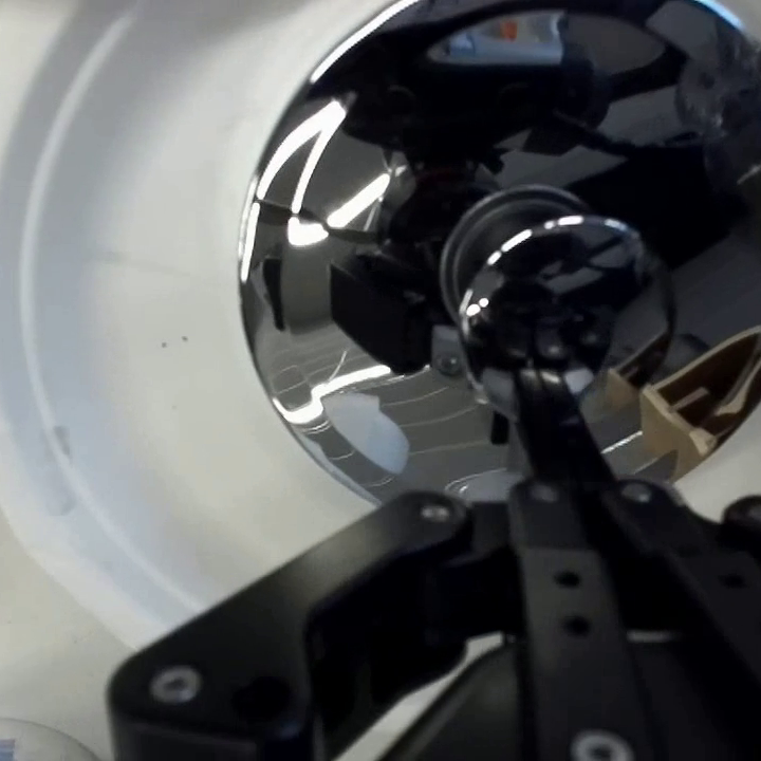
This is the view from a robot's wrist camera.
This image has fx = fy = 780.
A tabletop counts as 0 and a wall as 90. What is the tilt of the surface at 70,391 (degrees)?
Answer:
43
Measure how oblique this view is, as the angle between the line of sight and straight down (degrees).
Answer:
24
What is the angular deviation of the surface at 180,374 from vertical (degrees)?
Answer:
88
